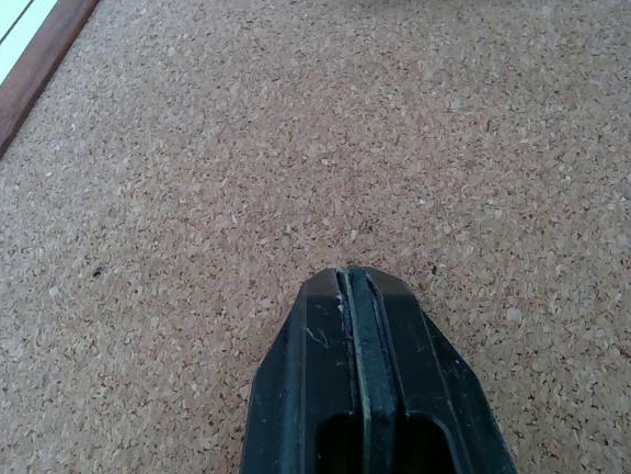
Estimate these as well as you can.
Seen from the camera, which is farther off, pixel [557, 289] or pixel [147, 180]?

pixel [147, 180]

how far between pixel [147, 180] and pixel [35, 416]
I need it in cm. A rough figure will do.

approx. 7 centimeters

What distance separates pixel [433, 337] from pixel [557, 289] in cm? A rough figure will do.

approx. 4 centimeters

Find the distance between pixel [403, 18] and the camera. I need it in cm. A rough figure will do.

approx. 15 centimeters

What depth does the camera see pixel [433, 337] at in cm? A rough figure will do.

approx. 7 centimeters

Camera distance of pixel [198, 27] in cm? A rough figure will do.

approx. 16 centimeters

